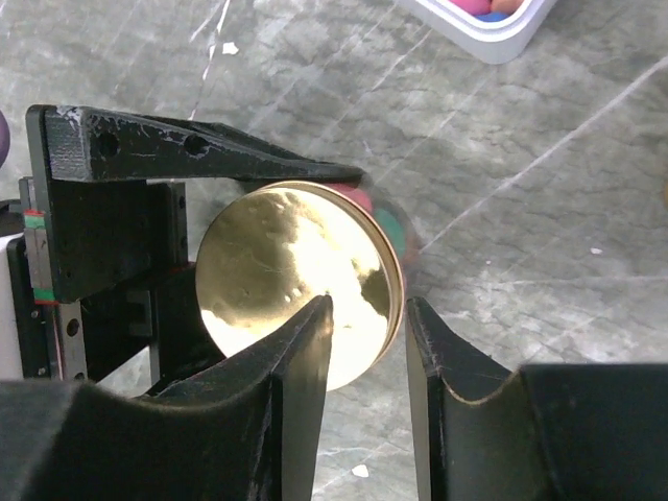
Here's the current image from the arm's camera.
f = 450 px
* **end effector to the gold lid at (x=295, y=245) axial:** 26 millimetres
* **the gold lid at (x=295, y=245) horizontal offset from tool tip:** left: 27 millimetres
